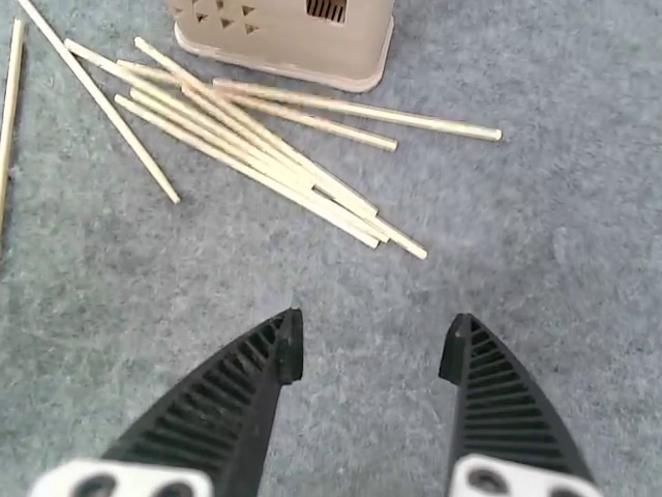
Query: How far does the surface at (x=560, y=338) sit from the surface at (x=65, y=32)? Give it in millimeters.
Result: About 378 millimeters apart.
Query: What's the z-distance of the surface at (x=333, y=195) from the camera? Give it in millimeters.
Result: Close to 297 millimeters.
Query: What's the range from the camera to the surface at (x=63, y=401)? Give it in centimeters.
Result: It's 25.8 centimeters away.
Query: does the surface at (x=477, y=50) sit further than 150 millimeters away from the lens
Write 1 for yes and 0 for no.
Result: 1
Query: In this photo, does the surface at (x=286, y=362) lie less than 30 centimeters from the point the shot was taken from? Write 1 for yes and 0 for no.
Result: 1
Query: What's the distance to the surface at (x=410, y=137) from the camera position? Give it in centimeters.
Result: Somewhere near 31.3 centimeters.
